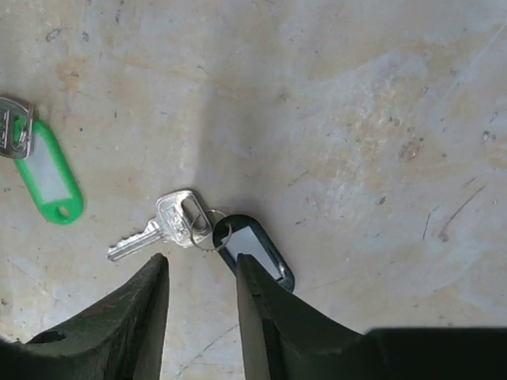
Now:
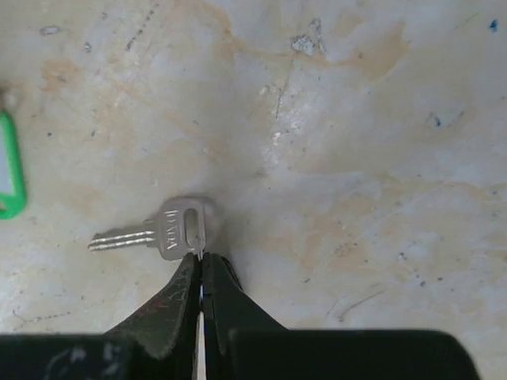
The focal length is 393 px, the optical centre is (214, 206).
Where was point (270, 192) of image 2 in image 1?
[301, 112]
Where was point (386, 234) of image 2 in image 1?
[455, 115]
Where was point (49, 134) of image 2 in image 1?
[81, 129]
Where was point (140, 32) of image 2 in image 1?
[122, 2]
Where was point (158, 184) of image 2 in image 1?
[188, 143]
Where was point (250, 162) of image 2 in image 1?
[266, 87]
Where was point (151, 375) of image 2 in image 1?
on the gripper
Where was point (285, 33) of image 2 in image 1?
out of view
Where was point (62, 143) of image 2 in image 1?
[93, 133]
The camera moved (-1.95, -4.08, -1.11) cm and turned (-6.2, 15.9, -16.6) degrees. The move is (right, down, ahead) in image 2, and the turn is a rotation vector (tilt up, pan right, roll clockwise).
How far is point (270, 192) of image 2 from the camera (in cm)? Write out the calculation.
Same point in image 1: (301, 112)
Lens distortion: small
With the camera's turn undone = (301, 112) rotated by (6.2, -15.9, 16.6) degrees = (222, 83)
Disparity in y = 83 - 192 = -109 px
Pixels from centre = 83 - 206 = -123 px
Depth = (focal length * move down - pixels from centre * move ahead) / disparity = (393 * (-4.08) - (-123) * (-1.11)) / (-109) = (-1603.44 - 136.53) / (-109) = -1739.97 / (-109) = 16.0 cm
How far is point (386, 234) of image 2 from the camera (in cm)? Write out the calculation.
Same point in image 1: (455, 115)
Lens distortion: small
With the camera's turn undone = (455, 115) rotated by (6.2, -15.9, 16.6) degrees = (347, 135)
Disparity in y = 135 - 234 = -99 px
Pixels from centre = 135 - 206 = -71 px
Depth = (focal length * move down - pixels from centre * move ahead) / disparity = (393 * (-4.08) - (-71) * (-1.11)) / (-99) = (-1603.44 - 78.81) / (-99) = -1682.25 / (-99) = 17.0 cm
